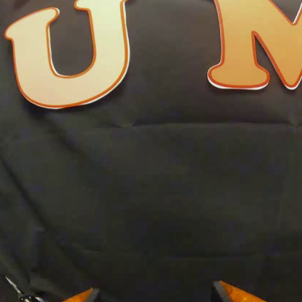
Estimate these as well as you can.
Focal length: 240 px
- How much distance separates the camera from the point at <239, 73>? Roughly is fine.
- About 17 inches.
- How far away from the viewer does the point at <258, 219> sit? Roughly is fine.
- About 19 inches.
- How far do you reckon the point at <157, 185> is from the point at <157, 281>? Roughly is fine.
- About 13 inches.
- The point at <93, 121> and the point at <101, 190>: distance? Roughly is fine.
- About 7 inches.
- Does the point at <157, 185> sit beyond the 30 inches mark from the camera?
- No.
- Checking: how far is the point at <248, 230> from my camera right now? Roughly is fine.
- About 19 inches.
